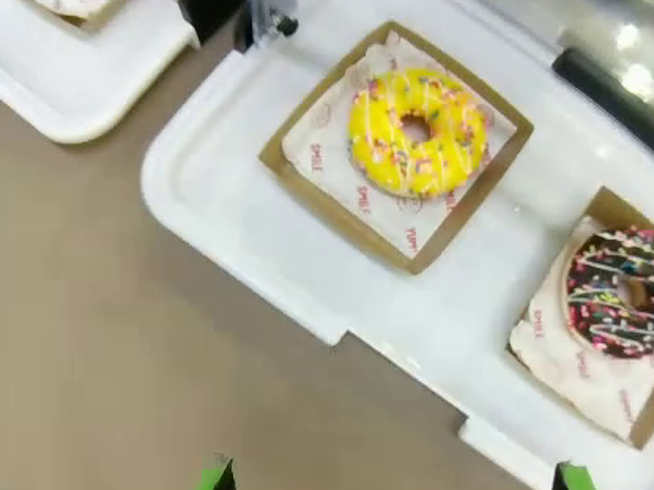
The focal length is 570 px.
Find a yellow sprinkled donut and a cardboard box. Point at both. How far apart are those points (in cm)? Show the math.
Yellow sprinkled donut: pixel (437, 164), depth ≈ 36.4 cm
Cardboard box: pixel (314, 199), depth ≈ 37.6 cm
Offset across the image ≈ 8.4 cm
Depth offset = 37.6 - 36.4 = 1.2 cm
Straight-line distance = √(offset across the image² + depth offset²) = √(8.4² + 1.2²) = 8.5 cm
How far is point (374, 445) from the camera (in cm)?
38.3
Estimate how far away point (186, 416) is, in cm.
37.1
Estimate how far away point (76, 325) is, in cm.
36.7
